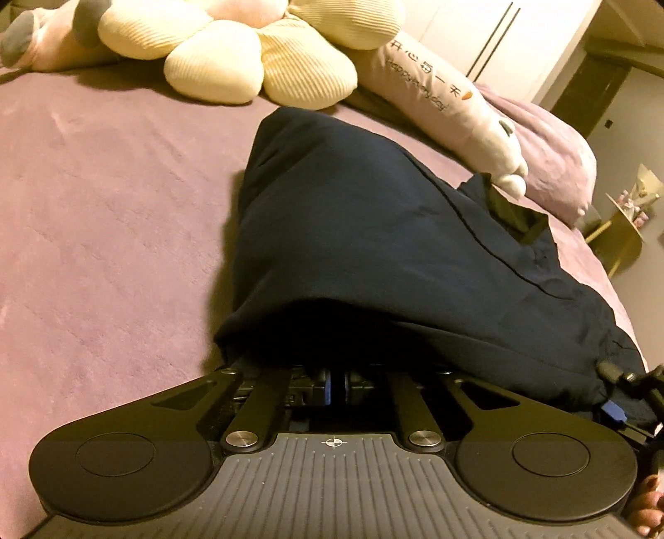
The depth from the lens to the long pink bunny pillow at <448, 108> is 47.1 cm.
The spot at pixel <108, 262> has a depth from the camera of 14.4 cm.
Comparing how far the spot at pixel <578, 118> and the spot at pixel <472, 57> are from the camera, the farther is the spot at pixel <578, 118>.
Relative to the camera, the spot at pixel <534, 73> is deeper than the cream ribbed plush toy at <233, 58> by 106.4 cm.
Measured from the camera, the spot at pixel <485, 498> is 4.0 cm away.
